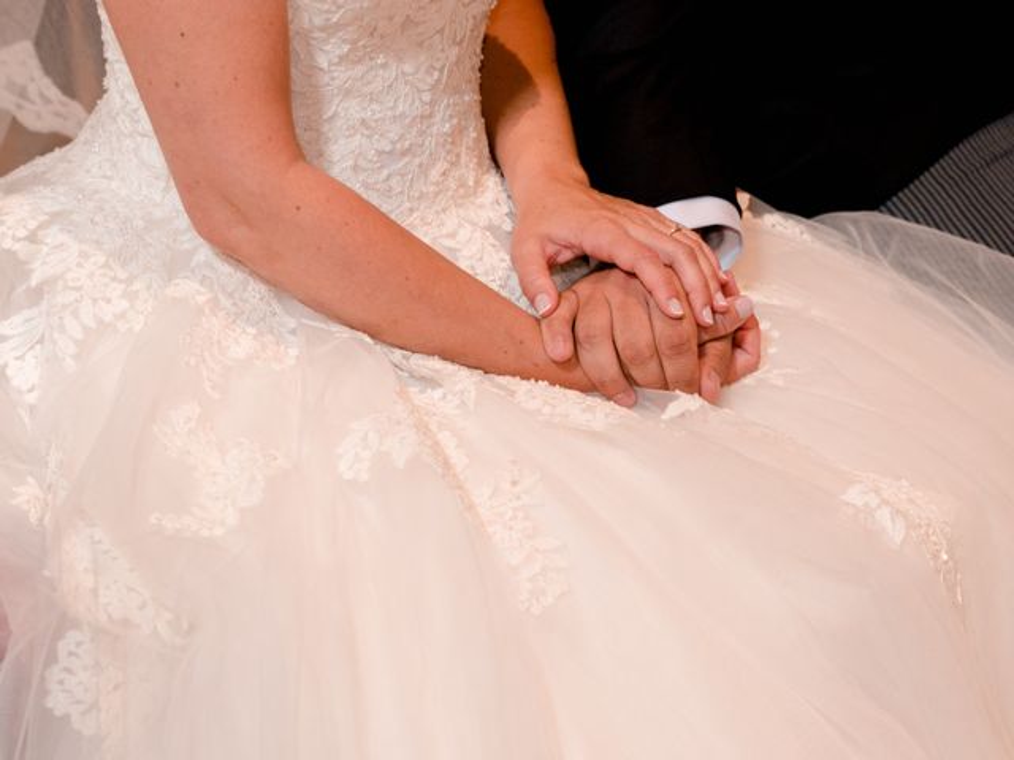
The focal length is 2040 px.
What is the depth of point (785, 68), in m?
1.828
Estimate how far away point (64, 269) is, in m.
1.254
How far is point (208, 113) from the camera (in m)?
1.188
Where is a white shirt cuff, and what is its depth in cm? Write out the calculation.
Pixel: (712, 220)
Endpoints: (674, 201), (742, 249)
Apparent span = sqrt((742 - 674)**2 + (249 - 201)**2) = 83 px
Real span ~ 6.0 cm
Depth = focal length * real span / apparent span = 2040 * 6.0 / 83 = 147.5 cm
